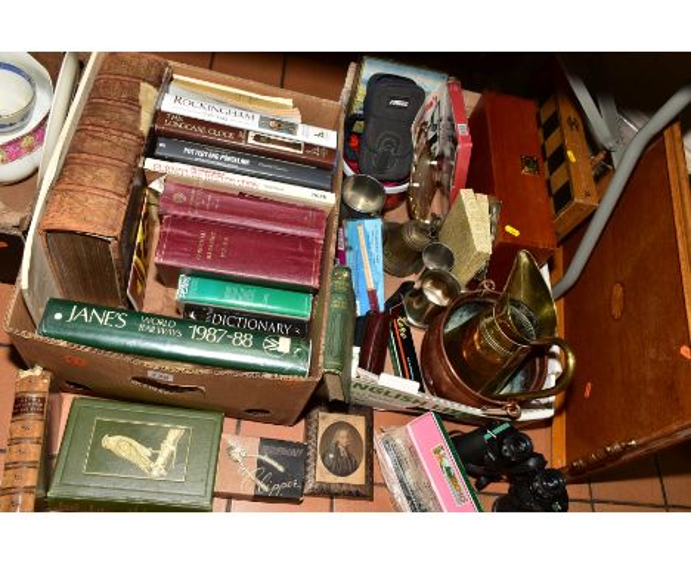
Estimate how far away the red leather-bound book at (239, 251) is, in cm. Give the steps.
Opposite edges: (157, 238), (320, 265)
True span ≈ 28.2 cm
Span in the image = √((320 − 157)² + (265 − 238)²) = 165 px
Focal length ≈ 620 px
Depth = focal length × true span / span in the image = 620 × 28.2 / 165 = 106.0 cm
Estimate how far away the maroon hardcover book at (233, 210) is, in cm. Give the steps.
Opposite edges: (159, 196), (326, 224)
True span ≈ 29.7 cm
Span in the image = √((326 − 159)² + (224 − 196)²) = 169 px
Depth = focal length × true span / span in the image = 620 × 29.7 / 169 = 109.0 cm
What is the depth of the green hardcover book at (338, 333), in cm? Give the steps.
Opposite edges: (344, 265), (334, 401)
True span ≈ 23.4 cm
Span in the image = √((344 − 334)² + (401 − 265)²) = 136 px
Depth = focal length × true span / span in the image = 620 × 23.4 / 136 = 106.7 cm
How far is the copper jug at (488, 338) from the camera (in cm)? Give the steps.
Opposite edges: (520, 249), (520, 406)
True span ≈ 28.3 cm
Span in the image = 406 − 249 = 157 px
Depth = focal length × true span / span in the image = 620 × 28.3 / 157 = 111.8 cm
